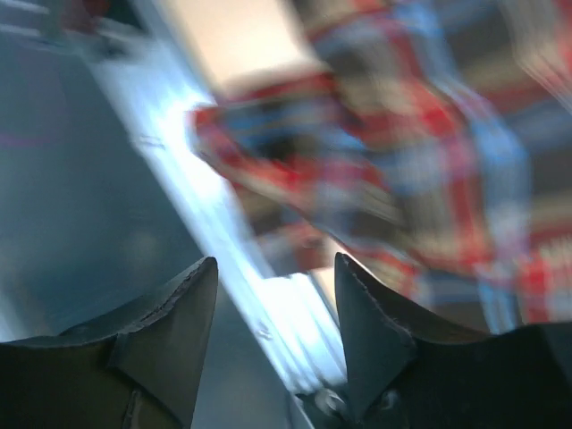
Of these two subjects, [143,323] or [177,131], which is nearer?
[143,323]

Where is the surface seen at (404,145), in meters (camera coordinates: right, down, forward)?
(0.097, -0.060, 0.294)

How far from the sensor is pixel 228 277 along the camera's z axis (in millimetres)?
396

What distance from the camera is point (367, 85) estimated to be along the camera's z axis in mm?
291

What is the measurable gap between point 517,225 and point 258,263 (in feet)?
0.785

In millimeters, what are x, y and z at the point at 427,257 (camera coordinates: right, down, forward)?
(123, 36, 309)

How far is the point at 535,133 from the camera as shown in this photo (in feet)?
0.864

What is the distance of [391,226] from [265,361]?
22.0 cm

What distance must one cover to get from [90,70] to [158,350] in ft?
1.372

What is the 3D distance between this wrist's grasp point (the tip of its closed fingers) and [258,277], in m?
0.241

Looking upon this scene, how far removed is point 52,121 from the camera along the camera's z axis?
0.418 metres

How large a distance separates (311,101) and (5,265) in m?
0.350

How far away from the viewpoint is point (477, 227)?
0.286m

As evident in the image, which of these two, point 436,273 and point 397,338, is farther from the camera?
point 436,273

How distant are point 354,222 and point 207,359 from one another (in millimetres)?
264

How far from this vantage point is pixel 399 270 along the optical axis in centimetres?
32.5

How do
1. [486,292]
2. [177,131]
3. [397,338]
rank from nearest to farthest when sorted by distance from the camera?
[397,338] → [486,292] → [177,131]

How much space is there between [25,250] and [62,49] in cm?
23.2

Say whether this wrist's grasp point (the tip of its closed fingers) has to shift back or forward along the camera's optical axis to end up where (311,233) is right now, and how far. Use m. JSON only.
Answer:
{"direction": "forward", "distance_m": 0.188}

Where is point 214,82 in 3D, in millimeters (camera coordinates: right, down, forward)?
(-72, -133, 349)

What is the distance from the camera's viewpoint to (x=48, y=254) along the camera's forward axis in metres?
0.387

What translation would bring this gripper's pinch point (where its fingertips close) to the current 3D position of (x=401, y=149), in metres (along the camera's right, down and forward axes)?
(0.100, -0.076, 0.146)

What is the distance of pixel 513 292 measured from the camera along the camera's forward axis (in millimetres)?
296

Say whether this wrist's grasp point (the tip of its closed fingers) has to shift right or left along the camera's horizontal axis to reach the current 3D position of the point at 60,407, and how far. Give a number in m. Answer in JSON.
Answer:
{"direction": "left", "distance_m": 0.029}

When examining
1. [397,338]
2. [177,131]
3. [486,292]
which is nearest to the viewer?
[397,338]

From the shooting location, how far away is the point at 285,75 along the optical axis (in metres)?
0.323

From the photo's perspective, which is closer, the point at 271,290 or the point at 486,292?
the point at 486,292
